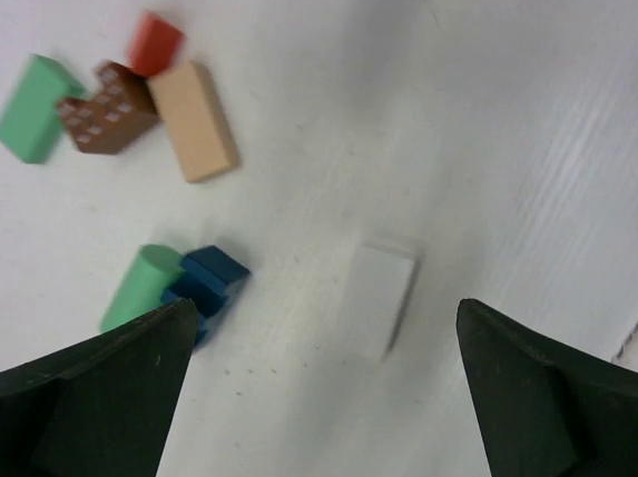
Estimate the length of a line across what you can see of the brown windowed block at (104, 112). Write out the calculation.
Real size ≈ 5.2 cm
Opposite edges: (71, 138), (145, 81)
Apparent size = √((145 - 71)² + (138 - 81)²) = 93 px
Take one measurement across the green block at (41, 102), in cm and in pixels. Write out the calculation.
Real size ≈ 6.1 cm
Opposite edges: (14, 152), (61, 67)
Apparent size = √((61 - 14)² + (152 - 67)²) = 97 px
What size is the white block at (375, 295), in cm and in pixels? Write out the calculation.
Real size ≈ 6.3 cm
Opposite edges: (359, 353), (388, 250)
Apparent size = √((388 - 359)² + (353 - 250)²) = 107 px
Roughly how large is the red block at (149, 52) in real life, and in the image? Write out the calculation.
Real size ≈ 3.1 cm
Opposite edges: (139, 74), (165, 22)
Apparent size = √((165 - 139)² + (74 - 22)²) = 58 px
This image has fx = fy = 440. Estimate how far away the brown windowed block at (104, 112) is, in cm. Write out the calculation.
Depth = focal length × real size / apparent size = 440 × 5.2 / 93 = 24.6 cm
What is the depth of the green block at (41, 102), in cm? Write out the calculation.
Depth = focal length × real size / apparent size = 440 × 6.1 / 97 = 27.7 cm
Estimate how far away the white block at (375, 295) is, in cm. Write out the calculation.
Depth = focal length × real size / apparent size = 440 × 6.3 / 107 = 25.9 cm
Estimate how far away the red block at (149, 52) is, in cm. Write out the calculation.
Depth = focal length × real size / apparent size = 440 × 3.1 / 58 = 23.5 cm
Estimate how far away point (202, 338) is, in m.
0.250
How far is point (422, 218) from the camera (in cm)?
23.9
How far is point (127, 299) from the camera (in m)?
0.254
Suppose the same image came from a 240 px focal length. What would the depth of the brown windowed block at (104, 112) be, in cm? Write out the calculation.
Depth = focal length × real size / apparent size = 240 × 5.2 / 93 = 13.4 cm
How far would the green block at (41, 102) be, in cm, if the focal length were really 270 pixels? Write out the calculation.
Depth = focal length × real size / apparent size = 270 × 6.1 / 97 = 17.0 cm
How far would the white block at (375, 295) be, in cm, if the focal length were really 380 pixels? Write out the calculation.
Depth = focal length × real size / apparent size = 380 × 6.3 / 107 = 22.4 cm
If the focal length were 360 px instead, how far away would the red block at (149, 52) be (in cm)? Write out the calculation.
Depth = focal length × real size / apparent size = 360 × 3.1 / 58 = 19.2 cm
